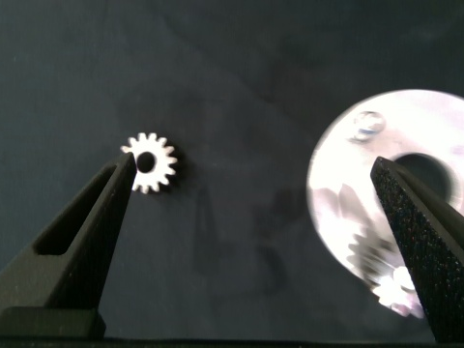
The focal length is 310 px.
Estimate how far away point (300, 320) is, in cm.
21.5
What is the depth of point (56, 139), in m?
0.249
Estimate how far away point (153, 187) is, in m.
0.210
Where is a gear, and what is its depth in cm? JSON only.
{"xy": [147, 144], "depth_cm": 21.3}
